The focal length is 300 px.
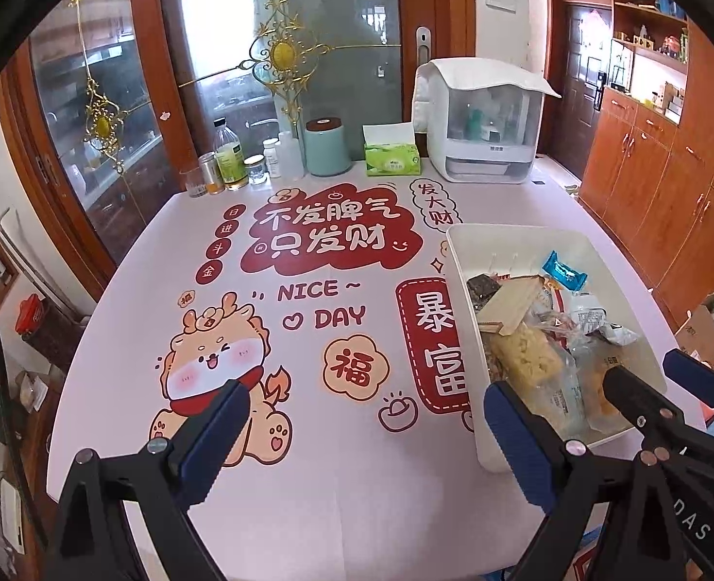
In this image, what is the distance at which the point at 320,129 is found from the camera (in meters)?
0.62

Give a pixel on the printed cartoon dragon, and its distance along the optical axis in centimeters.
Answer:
(220,365), 36.4 centimeters

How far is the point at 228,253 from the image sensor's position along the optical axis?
52.9 cm

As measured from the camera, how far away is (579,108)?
188.9 centimetres

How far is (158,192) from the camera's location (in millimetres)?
1628

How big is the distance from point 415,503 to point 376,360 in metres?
0.18

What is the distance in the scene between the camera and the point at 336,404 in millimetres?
322

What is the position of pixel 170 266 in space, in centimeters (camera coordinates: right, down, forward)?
(-38.0, -5.1, 52.4)

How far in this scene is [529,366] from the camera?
0.880ft

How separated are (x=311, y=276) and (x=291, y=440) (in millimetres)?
252

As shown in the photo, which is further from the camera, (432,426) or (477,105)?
(477,105)

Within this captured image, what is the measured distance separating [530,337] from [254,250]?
0.46 meters

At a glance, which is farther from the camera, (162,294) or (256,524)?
(162,294)

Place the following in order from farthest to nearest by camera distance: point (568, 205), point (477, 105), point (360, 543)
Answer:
point (568, 205), point (477, 105), point (360, 543)

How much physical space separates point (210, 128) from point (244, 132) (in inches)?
4.30

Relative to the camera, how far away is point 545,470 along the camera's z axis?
0.189 ft

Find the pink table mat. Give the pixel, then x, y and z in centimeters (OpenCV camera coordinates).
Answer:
(317,482), at (-4.2, 19.7, 26.0)

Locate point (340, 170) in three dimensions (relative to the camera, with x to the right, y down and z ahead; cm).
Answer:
(-4.1, -29.8, 70.3)

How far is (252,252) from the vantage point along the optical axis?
1.715 feet
